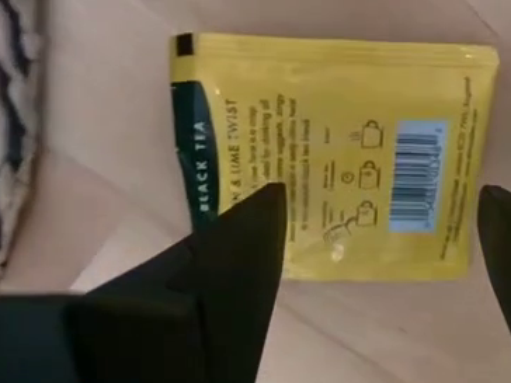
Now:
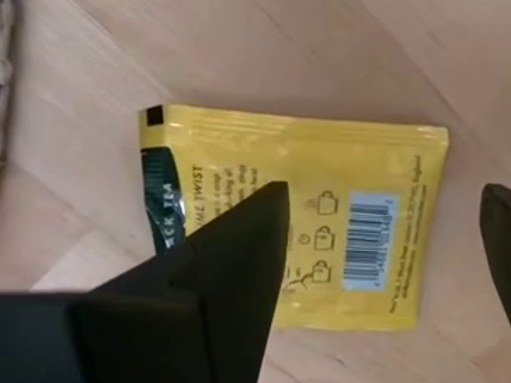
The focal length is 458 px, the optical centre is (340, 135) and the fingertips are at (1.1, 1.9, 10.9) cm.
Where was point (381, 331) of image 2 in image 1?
[430, 282]
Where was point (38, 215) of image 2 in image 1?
[78, 196]
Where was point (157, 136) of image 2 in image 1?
[188, 69]
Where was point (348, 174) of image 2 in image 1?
[393, 101]
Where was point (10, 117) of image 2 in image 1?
[43, 94]
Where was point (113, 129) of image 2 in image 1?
[145, 91]
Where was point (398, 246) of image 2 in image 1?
[449, 180]
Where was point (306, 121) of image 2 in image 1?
[344, 44]
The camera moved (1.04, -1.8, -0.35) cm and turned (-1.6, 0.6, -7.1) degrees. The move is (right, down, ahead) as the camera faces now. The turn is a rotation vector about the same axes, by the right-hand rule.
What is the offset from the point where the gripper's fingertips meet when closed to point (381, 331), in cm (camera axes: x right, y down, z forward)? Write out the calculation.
In image 1: (430, 282)
Lens distortion: small
With the camera's turn undone = (430, 282) rotated by (1.6, -0.6, 7.1) degrees = (406, 277)
Disparity in y = 277 - 331 = -54 px
Pixels from centre = 277 - 135 = 142 px
Depth = (focal length * move down - pixels from centre * move ahead) / disparity = (458 * (-1.8) - 142 * (-0.35)) / (-54) = (-824.4 - (-49.7)) / (-54) = -774.7 / (-54) = 14.3 cm
Right of the camera = (x - centre x) * depth / focal length = (381 - 340) * 14.3 / 458 = 1.3 cm
Down from the camera = (y - centre y) * depth / focal length = (331 - 135) * 14.3 / 458 = 6.1 cm
From the fingertips = (right, down, depth) - fingertips = (1.3, 6.1, 14.3) - (1.1, 1.9, 10.9) = (0.2, 4.2, 3.4) cm
Would the fingertips close on that exact spot? no
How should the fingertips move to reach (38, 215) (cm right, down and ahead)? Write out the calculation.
In image 1: (78, 196)
Lens distortion: small
With the camera's turn undone = (78, 196) rotated by (1.6, -0.6, 7.1) degrees = (67, 150)
Disparity in y = 150 - 215 = -65 px
Pixels from centre = 150 - 135 = 15 px
Depth = (focal length * move down - pixels from centre * move ahead) / disparity = (458 * (-1.8) - 15 * (-0.35)) / (-65) = (-824.4 - (-5.25)) / (-65) = -819.15 / (-65) = 12.6 cm
Right of the camera = (x - centre x) * depth / focal length = (38 - 340) * 12.6 / 458 = -8.3 cm
Down from the camera = (y - centre y) * depth / focal length = (215 - 135) * 12.6 / 458 = 2.2 cm
From the fingertips = (right, down, depth) - fingertips = (-8.3, 2.2, 12.6) - (1.1, 1.9, 10.9) = (-9.4, 0.3, 1.7) cm
Would the fingertips close on that exact spot? no
